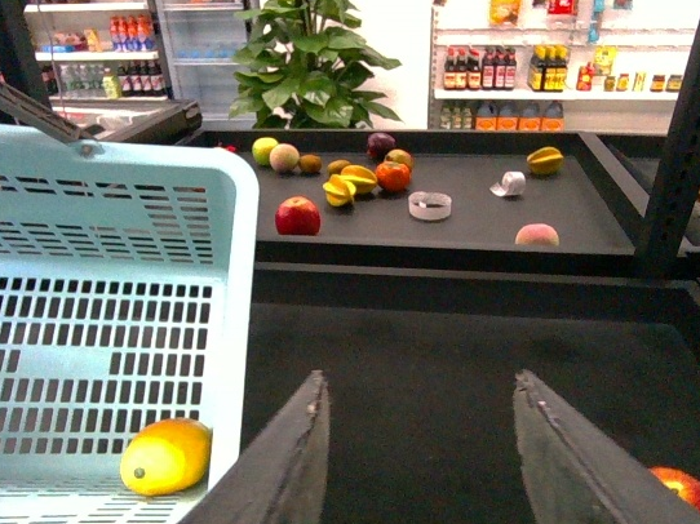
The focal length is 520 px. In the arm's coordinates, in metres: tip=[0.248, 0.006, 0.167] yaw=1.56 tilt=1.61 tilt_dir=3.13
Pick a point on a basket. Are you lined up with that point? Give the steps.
Basket: at (84, 211)
Where the gripper would land if it went straight down: below the image
Gap right in the image ≈ -0.261 m
Gap up in the image ≈ 0.341 m
Image right, in the arm's axes = (cos(yaw), sin(yaw)) = (cos(1.56), sin(1.56)) = (0.011, 1.000)
Image up, in the arm's axes = (-sin(yaw), cos(yaw)) = (-1.000, 0.011)
Move = gap right × image right + gap up × image up = -0.261 × (0.011, 1.000) + 0.341 × (-1.000, 0.011) = (-0.344, -0.257) m
Target = tip + move = (0.248, 0.006) + (-0.344, -0.257) = (-0.096, -0.251) m
Length of the move = √((-0.344)² + (-0.257)²) = 0.429 m
Lined up (within 0.02 m)? 0.429 ≥ 0.02, so no
